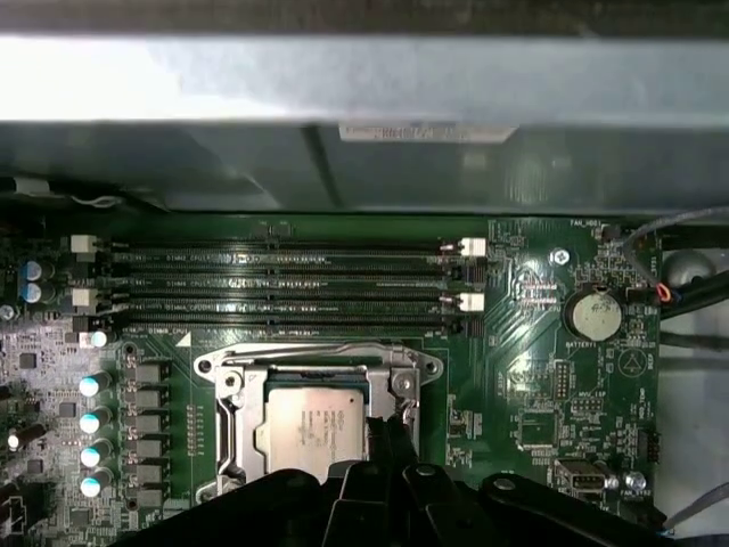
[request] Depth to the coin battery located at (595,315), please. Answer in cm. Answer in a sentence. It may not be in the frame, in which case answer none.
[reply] In camera coordinates, the coin battery located at (595,315) has a depth of 18.1 centimeters.
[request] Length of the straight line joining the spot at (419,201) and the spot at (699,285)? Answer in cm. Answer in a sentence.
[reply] The segment joining the spot at (419,201) and the spot at (699,285) has a length of 13.9 centimeters.
